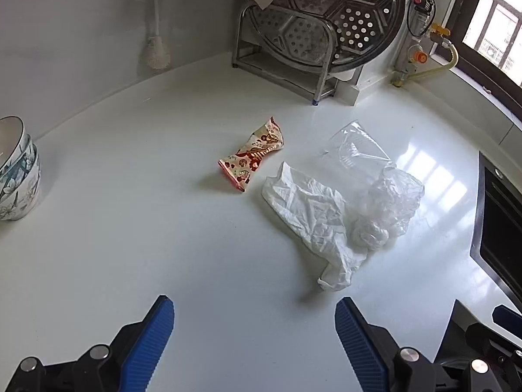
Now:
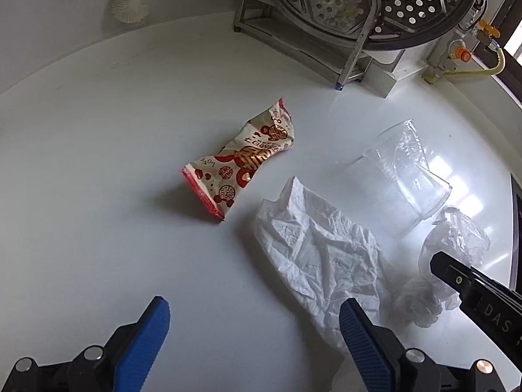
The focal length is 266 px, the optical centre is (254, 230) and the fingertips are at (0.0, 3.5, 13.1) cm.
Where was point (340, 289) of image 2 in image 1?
[319, 223]
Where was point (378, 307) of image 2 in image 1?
[344, 232]
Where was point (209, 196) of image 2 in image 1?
[234, 177]
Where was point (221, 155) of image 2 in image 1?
[239, 153]
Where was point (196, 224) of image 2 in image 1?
[227, 194]
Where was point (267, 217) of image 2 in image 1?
[270, 185]
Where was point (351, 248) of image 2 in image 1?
[323, 199]
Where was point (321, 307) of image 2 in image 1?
[308, 233]
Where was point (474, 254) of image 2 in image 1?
[413, 197]
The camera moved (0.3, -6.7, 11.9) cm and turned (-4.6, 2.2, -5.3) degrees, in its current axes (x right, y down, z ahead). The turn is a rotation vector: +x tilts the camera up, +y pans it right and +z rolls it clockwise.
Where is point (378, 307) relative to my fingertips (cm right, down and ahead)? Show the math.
Same point in image 1: (344, 232)
Lens distortion: too large to triangulate
Estimated depth ≈ 16.8 cm
Right of the camera ≈ 8.7 cm
Down from the camera ≈ 5.4 cm
From the fingertips = (right, down, depth) − fingertips = (8.7, 5.4, 16.8) − (0.0, 3.5, 13.1) = (8.7, 1.9, 3.7) cm
Between the fingers? no
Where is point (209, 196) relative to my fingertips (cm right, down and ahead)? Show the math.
Same point in image 1: (234, 177)
Lens distortion: small
With the camera's turn undone = (234, 177) rotated by (4.6, -2.2, 5.3) degrees = (229, 152)
Parallax in y = 152 − 196 = -44 px
Pixels from centre = 152 − 230 = -78 px
Depth = (focal length × move down − pixels from centre × move ahead) ÷ parallax = (266 × (-6.7) − (-78) × 11.9) ÷ (-44) = (-1782.2 − (-928.2)) ÷ (-44) = -854 ÷ (-44) = 19.4 cm
Right of the camera = (x − centre x) × depth ÷ focal length = (209 − 254) × 19.4 ÷ 266 = -3.3 cm
Down from the camera = (y − centre y) × depth ÷ focal length = (196 − 230) × 19.4 ÷ 266 = -2.5 cm
From the fingertips = (right, down, depth) − fingertips = (-3.3, -2.5, 19.4) − (0.0, 3.5, 13.1) = (-3.3, -6.0, 6.3) cm
Between the fingers? no
